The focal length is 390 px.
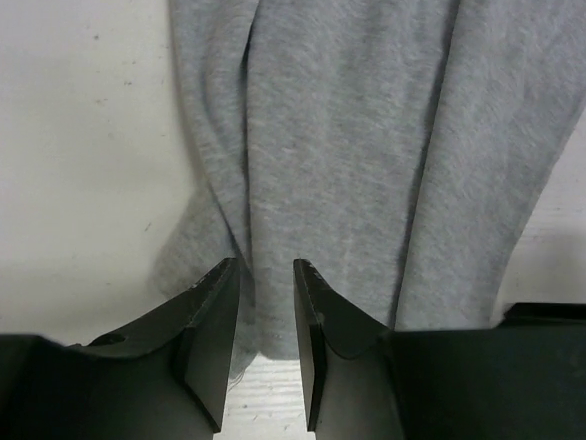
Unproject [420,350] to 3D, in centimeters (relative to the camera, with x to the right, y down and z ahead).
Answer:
(1.0, 1.1, 3.2)

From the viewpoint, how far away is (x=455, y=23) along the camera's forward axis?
23.4 centimetres

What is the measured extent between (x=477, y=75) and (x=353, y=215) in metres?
0.12

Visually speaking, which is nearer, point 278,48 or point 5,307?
point 5,307

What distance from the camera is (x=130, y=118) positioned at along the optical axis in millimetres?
181

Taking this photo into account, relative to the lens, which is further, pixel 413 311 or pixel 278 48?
pixel 413 311

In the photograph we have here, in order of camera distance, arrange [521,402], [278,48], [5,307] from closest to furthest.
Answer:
[521,402], [5,307], [278,48]

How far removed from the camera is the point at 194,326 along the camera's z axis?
0.08m

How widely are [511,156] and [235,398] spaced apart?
0.710 ft

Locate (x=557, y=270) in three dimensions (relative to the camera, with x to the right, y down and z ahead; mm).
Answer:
(172, 33, 258)

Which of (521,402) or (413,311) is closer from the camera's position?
(521,402)

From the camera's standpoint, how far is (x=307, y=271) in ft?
0.41

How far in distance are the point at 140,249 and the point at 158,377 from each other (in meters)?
0.14

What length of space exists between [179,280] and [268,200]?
58 mm

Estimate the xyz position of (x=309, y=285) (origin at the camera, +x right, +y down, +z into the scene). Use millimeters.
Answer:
(5, 18, 110)

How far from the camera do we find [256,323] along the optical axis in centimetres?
18.8

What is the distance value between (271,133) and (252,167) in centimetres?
2.1

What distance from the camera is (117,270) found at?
17.8 cm

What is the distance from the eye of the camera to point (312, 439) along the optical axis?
0.07 meters

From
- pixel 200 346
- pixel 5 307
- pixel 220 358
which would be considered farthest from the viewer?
pixel 5 307

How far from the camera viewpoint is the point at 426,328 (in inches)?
8.88

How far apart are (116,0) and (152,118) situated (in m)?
0.06

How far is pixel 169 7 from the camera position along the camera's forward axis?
7.33 inches
